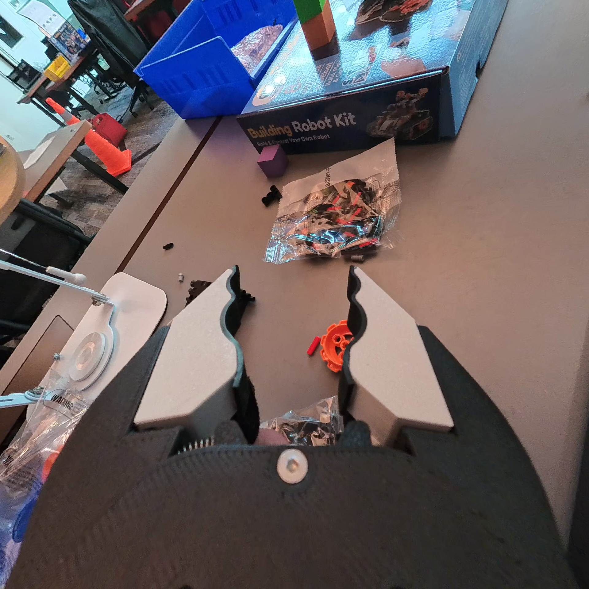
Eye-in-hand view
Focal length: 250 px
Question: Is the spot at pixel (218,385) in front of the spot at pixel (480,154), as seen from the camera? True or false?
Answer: True.

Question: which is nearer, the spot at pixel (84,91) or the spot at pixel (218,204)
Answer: spot at pixel (218,204)

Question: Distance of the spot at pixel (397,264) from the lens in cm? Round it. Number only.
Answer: 20

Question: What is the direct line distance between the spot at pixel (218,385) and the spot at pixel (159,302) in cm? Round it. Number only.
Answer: 28

